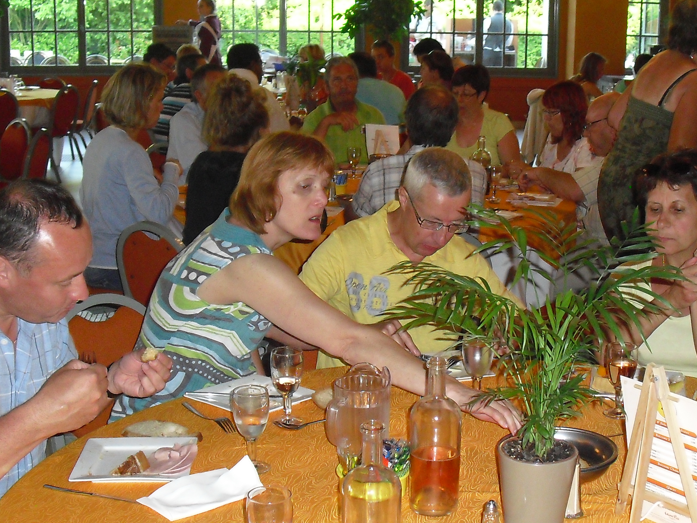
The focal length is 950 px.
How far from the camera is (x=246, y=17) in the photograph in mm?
15409

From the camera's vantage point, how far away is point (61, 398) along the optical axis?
179cm

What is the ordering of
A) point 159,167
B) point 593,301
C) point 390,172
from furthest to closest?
point 159,167 > point 390,172 > point 593,301

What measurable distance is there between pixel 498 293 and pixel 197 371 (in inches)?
36.2

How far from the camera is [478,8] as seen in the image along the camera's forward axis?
615 inches

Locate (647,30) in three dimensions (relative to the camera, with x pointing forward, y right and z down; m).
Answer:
(15.49, 4.90, -3.78)

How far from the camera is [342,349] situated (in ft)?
7.94

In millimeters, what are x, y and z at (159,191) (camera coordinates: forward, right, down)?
(4887, -958, -353)

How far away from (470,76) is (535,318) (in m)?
4.94

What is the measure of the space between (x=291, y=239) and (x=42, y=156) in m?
5.04

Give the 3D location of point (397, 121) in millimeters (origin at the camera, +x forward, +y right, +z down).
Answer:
(7645, 393, -1121)

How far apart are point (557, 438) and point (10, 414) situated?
1.07 m

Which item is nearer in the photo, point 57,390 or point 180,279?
point 57,390

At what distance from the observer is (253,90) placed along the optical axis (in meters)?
4.67

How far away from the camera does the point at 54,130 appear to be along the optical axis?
11.0m

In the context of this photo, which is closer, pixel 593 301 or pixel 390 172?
pixel 593 301

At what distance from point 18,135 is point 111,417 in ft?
16.9

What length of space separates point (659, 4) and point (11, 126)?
37.7 feet

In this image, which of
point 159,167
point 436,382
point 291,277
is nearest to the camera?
point 436,382

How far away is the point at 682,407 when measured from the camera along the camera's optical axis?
5.27ft

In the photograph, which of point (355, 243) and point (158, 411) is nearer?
point (158, 411)

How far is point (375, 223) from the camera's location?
3.14m

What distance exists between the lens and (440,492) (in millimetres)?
1753
